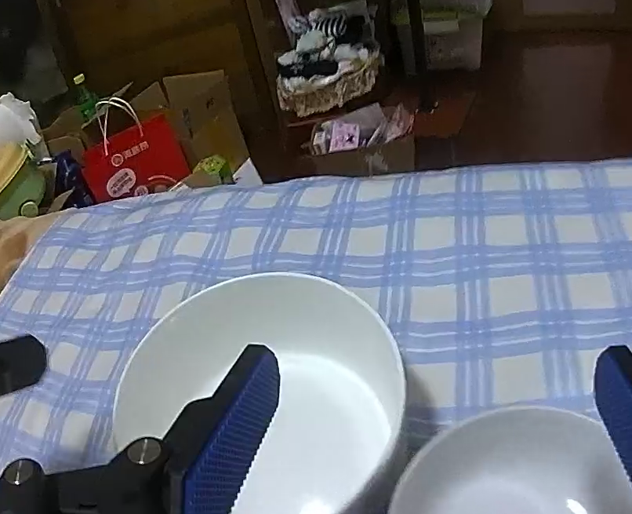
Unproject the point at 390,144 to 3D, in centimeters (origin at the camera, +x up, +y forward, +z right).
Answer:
(25.5, 107.1, 16.7)

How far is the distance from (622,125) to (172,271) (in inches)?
50.46

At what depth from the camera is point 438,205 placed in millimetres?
351

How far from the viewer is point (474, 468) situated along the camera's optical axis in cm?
19.0

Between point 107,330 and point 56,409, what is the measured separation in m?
0.079

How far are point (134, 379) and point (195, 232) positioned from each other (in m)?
0.189

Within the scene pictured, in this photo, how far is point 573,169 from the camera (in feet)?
1.118

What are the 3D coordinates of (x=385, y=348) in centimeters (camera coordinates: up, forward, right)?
(-4.3, 22.5, 3.2)

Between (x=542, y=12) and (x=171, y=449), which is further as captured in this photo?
(x=542, y=12)

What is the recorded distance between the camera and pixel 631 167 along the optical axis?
325 mm

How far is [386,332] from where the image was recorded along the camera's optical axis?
0.221 metres

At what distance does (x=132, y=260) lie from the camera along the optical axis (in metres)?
0.420

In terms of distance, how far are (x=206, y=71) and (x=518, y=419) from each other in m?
1.397

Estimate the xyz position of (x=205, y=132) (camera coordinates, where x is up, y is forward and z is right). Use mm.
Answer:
(303, 1173, -287)

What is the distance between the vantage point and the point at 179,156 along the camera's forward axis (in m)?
1.055

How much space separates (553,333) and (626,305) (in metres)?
0.052

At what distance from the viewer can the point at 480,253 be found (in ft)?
1.016

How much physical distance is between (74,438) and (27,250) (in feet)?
0.925

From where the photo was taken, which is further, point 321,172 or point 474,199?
point 321,172

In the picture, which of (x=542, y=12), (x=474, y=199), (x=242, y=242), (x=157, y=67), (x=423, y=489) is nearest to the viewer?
(x=423, y=489)

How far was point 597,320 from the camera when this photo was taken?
24.6 centimetres

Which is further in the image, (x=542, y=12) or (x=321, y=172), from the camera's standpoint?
(x=542, y=12)

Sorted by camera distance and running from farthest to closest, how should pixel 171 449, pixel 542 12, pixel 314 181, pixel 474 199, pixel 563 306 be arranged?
pixel 542 12
pixel 314 181
pixel 474 199
pixel 563 306
pixel 171 449
